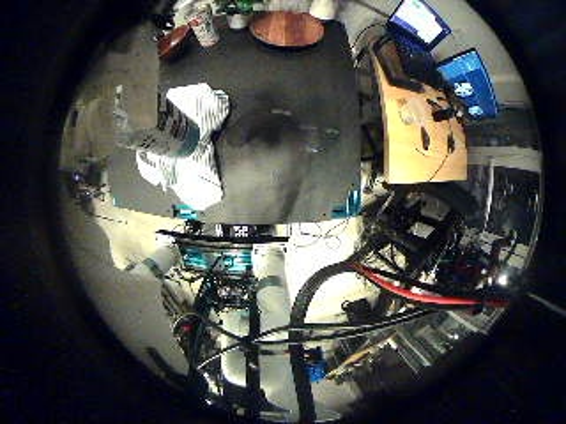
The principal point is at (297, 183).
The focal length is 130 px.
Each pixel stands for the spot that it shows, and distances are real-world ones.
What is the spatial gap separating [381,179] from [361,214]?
44.6 cm

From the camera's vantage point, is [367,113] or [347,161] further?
[367,113]

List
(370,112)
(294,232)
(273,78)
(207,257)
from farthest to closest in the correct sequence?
(294,232) → (370,112) → (207,257) → (273,78)

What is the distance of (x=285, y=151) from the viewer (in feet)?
1.186

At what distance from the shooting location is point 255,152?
1.136 feet

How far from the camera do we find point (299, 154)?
0.369 meters

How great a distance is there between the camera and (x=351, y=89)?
1.270ft

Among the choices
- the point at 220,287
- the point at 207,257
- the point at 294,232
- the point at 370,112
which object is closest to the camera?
the point at 207,257

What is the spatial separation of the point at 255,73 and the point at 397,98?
57.2 centimetres

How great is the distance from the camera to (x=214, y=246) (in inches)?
16.54

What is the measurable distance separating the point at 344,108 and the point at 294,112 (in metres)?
0.164

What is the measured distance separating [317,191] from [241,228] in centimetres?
33.3

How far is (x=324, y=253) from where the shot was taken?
132.0 cm

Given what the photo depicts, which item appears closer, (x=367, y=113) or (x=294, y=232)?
(x=367, y=113)

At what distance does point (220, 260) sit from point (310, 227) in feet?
3.190

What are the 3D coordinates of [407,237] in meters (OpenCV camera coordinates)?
(0.696, 0.381, 0.665)

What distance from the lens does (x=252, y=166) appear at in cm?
34.7

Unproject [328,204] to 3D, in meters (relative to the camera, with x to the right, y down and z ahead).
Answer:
(0.083, 0.075, 0.393)

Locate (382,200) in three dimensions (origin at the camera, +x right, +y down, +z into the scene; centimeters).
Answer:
(93.6, 24.3, 135.2)

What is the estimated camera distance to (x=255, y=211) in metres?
0.355

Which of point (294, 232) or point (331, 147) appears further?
point (294, 232)

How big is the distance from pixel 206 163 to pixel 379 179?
1.503 metres

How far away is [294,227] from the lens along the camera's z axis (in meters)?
1.248
